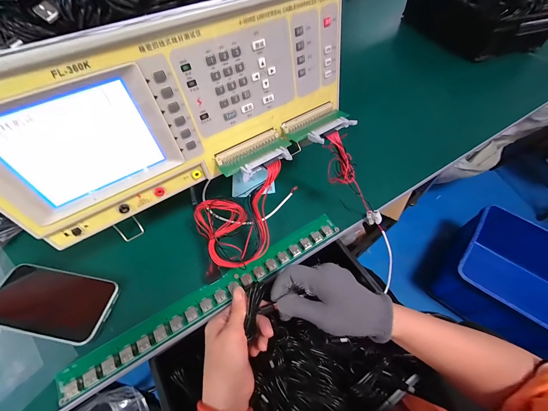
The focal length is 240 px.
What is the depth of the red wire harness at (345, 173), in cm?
35.4
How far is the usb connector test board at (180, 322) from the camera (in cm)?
31.4
